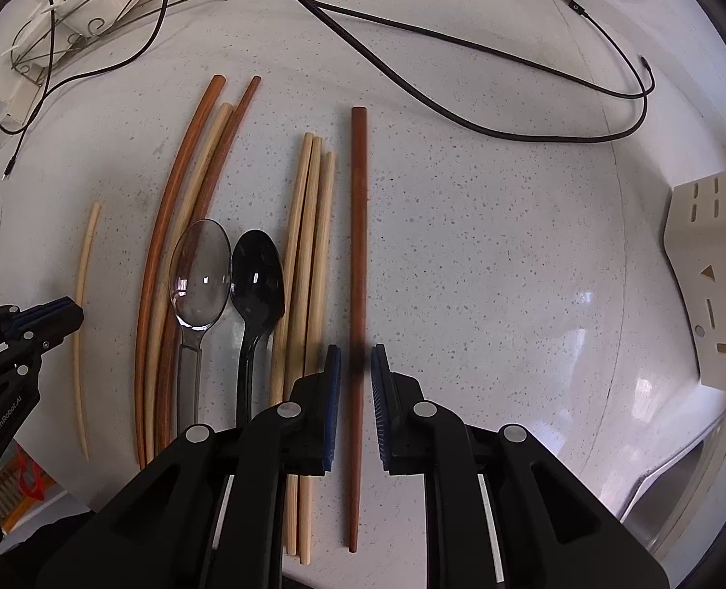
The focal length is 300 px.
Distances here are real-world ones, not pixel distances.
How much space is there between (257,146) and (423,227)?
0.300ft

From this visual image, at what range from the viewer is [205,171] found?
4.97 inches

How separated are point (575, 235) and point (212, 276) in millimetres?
190

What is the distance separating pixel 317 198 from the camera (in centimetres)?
12.9

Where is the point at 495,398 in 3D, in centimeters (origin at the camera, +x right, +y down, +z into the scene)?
(6.8, 5.4, 13.5)

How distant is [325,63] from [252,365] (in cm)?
16.6

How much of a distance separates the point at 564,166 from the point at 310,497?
23.6 centimetres

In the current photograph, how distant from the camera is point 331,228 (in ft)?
0.430

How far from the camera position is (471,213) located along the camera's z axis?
0.434 feet

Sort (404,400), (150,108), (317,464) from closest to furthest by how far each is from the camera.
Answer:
(317,464) → (404,400) → (150,108)

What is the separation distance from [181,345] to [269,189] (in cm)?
8.7

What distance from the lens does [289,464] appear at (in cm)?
6.6

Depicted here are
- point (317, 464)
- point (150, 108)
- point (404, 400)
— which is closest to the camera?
point (317, 464)

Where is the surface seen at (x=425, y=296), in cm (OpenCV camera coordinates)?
(2.8, 0.1, 13.3)

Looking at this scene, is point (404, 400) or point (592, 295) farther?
point (592, 295)

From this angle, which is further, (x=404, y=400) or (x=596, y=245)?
(x=596, y=245)

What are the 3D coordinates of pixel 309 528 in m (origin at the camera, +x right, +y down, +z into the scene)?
(-0.030, 0.138, 0.131)

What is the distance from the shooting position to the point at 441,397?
0.134 m

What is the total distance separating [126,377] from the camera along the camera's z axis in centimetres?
13.0

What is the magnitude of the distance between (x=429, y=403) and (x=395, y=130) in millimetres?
123

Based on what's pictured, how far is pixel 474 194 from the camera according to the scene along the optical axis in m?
0.132

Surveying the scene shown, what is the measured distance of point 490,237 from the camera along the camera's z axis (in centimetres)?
13.3
